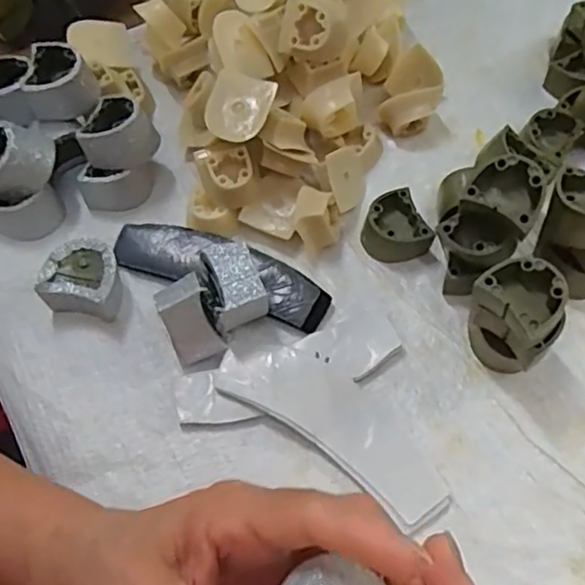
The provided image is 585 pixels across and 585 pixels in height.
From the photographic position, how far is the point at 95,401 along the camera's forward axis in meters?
0.401

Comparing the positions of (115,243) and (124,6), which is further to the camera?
(124,6)

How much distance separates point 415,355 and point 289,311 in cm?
8.8

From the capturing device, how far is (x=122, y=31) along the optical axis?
1.703ft

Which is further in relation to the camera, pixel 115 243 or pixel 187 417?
pixel 115 243

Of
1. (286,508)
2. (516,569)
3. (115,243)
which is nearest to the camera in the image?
(286,508)

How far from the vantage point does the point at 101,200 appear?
1.532 ft

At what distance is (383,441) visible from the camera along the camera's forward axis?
1.251ft

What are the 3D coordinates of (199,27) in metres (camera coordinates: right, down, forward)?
(-0.080, -0.227, 0.537)

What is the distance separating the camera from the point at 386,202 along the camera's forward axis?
446 millimetres

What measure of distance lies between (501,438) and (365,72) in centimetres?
29.7

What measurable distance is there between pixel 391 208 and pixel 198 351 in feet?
0.562

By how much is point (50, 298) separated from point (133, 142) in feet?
0.405

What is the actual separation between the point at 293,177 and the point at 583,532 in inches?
11.61

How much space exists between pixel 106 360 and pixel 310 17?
0.268 m

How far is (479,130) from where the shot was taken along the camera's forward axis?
48.9cm

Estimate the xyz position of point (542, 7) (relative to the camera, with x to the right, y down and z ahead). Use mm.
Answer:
(219, -249, 547)

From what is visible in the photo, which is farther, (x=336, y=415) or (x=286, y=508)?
(x=336, y=415)

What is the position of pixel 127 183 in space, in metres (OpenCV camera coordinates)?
(-0.121, -0.080, 0.460)

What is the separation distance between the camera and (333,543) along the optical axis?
8.10 inches

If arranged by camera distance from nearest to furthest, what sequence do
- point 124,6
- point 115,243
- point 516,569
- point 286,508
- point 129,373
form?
point 286,508 → point 516,569 → point 129,373 → point 115,243 → point 124,6

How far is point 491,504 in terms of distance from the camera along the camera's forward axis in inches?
14.40

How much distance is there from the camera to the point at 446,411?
393 mm
